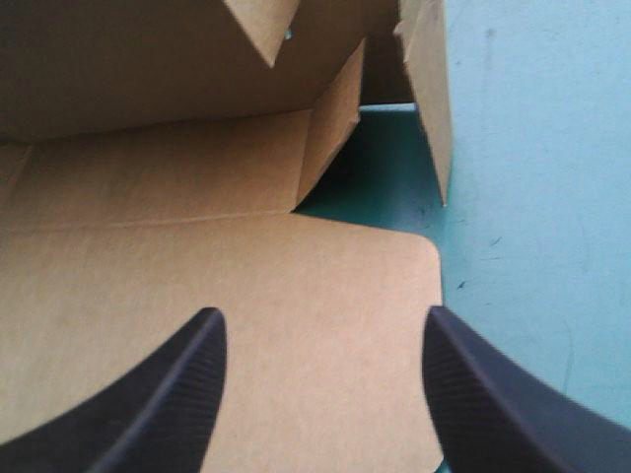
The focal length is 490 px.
what depth is the box at 198,277 at
I need it in cm.
30.6 cm
From the box at 198,277, how far is the bare cover at 296,315, in cm?
7.3 cm
For the point at 436,309 and the bare cover at 296,315, whose distance to the camera is larger?
the bare cover at 296,315
Checking: how far is the point at 323,199 from the point at 405,244, in cm?
6.4 cm
